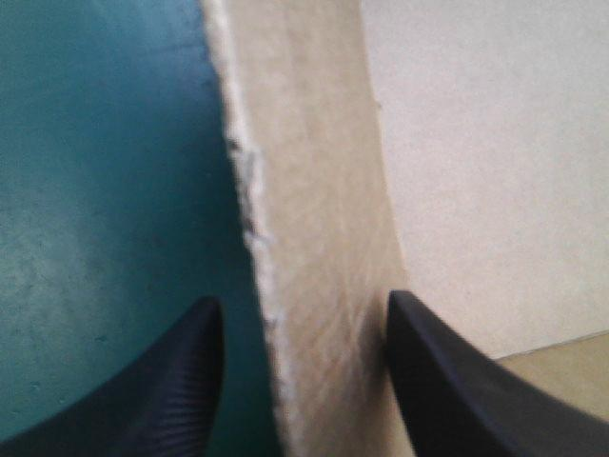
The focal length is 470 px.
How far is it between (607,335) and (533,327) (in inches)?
1.37

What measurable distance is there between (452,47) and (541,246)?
0.295ft

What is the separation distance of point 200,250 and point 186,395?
0.310 ft

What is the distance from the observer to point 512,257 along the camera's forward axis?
196 mm

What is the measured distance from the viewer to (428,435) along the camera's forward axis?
90mm

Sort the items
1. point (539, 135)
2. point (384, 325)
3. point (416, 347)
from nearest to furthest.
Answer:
point (416, 347)
point (384, 325)
point (539, 135)

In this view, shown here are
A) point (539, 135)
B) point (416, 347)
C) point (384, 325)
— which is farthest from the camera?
point (539, 135)

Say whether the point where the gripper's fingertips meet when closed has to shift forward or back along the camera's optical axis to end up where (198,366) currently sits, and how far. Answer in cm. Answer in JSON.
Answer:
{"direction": "back", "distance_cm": 2.5}

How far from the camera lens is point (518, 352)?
20.6 cm

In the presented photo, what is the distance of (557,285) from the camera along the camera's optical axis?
201 millimetres

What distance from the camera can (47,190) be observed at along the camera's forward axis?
167mm

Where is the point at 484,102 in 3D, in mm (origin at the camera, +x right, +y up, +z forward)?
(70, 39, 181)

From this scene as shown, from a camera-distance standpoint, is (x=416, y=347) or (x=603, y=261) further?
(x=603, y=261)

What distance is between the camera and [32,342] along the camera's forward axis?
7.00 inches

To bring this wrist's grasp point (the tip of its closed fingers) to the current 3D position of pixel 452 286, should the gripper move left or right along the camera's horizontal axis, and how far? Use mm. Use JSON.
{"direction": "right", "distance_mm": 61}

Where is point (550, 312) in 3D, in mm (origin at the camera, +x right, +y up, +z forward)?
(107, -46, 203)

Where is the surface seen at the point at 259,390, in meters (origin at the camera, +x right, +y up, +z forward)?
(-0.017, -0.076, 0.194)

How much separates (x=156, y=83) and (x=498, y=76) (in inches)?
4.95

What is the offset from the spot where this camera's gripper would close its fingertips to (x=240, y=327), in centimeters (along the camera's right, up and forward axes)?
(-2.6, -1.8, 6.9)

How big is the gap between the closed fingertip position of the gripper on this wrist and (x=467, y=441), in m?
0.055

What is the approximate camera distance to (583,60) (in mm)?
182

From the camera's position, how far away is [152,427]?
0.225 ft

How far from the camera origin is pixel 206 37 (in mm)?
164

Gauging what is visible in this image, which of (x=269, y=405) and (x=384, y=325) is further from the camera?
(x=269, y=405)

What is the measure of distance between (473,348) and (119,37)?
14.4 cm

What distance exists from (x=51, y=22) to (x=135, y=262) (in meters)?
0.086
